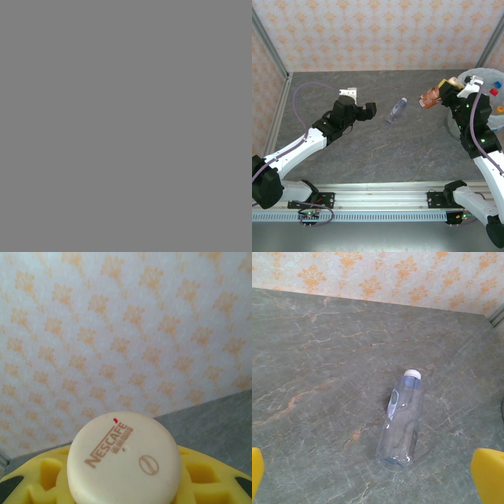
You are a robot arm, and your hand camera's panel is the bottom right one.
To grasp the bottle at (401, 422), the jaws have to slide right.
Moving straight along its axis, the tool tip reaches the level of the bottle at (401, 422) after 18.3 centimetres.
